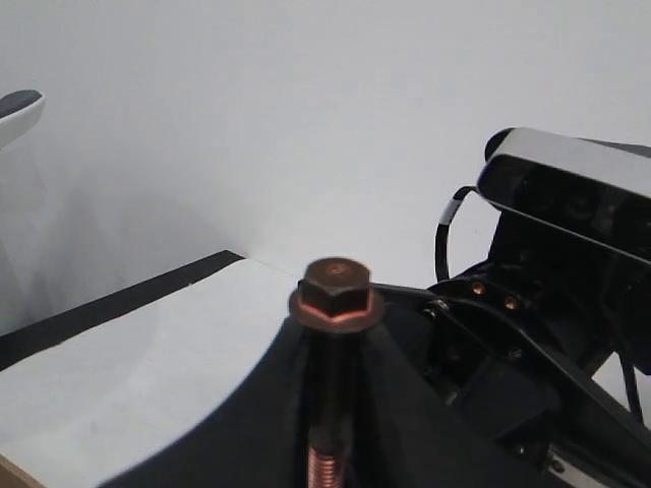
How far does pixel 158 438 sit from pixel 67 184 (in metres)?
0.729

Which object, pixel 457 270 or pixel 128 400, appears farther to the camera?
pixel 457 270

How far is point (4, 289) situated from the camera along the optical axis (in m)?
1.178

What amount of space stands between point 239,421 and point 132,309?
64.0 cm

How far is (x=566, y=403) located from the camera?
162 millimetres

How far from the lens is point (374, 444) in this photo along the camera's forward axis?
7.8 cm

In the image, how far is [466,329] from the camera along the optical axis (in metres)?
0.178

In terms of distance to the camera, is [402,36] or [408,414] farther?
[402,36]

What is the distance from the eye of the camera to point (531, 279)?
0.199 m

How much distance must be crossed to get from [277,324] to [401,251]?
225 mm

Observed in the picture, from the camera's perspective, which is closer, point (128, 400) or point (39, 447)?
point (39, 447)

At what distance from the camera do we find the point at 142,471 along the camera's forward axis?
6.0cm

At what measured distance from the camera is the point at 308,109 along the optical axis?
77.1 centimetres

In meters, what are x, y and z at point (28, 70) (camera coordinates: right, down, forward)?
(-0.578, -0.295, 0.986)

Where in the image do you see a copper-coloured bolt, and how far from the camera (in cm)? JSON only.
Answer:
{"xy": [334, 297], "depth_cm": 10.0}

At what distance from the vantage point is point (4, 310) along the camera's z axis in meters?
1.182

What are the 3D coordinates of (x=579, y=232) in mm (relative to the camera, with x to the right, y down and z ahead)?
(86, 3, 173)

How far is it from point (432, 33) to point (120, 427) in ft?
1.890
